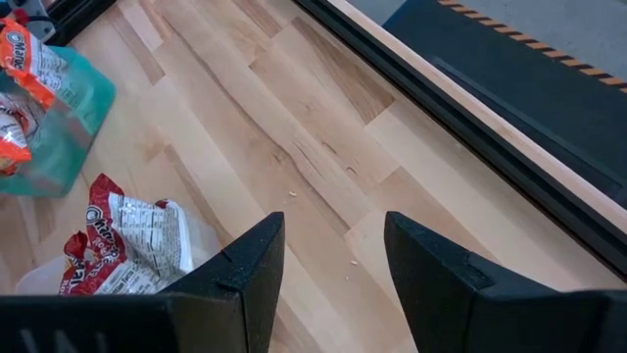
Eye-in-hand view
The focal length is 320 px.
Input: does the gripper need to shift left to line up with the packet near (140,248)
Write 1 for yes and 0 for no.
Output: 1
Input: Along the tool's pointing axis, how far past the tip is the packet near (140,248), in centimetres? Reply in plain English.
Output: Close to 11.3cm.
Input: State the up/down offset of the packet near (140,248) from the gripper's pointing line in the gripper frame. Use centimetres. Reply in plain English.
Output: Just 8.3cm down.
